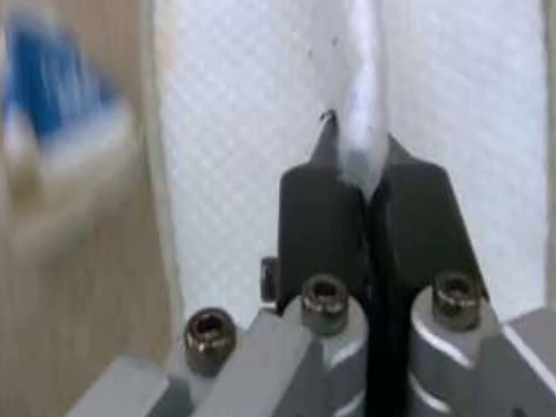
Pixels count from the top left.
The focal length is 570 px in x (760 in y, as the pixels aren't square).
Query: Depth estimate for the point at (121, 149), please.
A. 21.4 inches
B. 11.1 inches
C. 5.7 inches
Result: B
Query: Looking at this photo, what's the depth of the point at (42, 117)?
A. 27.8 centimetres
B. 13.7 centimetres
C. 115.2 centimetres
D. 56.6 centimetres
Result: A
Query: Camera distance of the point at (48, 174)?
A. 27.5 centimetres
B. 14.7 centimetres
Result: A
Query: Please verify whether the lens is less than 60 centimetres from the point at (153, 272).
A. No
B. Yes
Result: B
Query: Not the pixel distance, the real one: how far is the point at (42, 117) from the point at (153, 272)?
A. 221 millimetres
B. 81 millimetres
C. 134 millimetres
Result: B
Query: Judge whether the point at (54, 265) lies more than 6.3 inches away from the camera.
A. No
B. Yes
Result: B
